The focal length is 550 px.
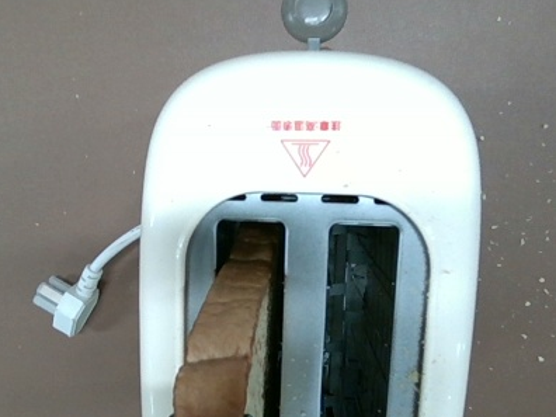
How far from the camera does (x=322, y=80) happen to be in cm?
19.2

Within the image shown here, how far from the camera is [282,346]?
0.206m

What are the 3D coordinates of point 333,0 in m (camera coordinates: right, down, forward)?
(0.020, -0.075, 0.204)

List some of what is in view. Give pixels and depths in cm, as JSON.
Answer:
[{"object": "bread slice", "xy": [228, 334], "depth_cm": 15.7}]

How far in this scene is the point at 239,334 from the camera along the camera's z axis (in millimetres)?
158

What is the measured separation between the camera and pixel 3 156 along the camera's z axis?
0.355 m

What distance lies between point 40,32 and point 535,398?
0.406 meters

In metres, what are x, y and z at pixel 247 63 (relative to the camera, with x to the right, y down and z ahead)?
(-0.011, -0.051, 0.197)

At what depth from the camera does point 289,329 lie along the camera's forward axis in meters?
0.205

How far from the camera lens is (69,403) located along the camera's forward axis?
0.375m

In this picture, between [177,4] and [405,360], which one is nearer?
[405,360]

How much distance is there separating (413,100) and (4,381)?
0.345 meters

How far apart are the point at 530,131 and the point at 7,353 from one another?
15.00 inches

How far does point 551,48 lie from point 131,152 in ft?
0.875

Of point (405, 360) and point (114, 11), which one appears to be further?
point (114, 11)

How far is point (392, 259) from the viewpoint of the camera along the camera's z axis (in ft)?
0.673

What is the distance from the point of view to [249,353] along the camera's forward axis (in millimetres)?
152

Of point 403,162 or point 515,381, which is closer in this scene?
point 403,162
